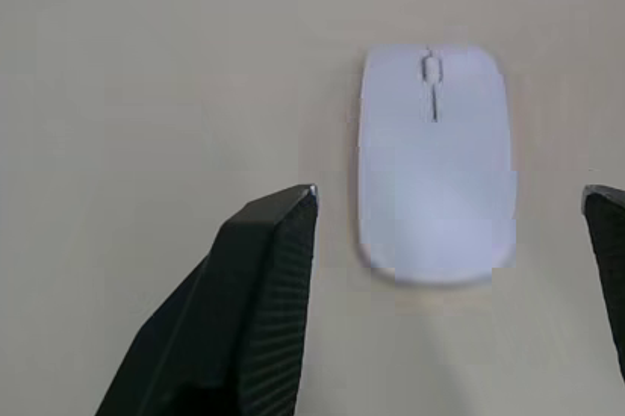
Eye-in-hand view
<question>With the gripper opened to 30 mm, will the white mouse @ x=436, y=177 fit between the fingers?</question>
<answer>Nope</answer>
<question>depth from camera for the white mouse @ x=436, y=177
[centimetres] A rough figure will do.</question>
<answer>That's 20 cm.</answer>
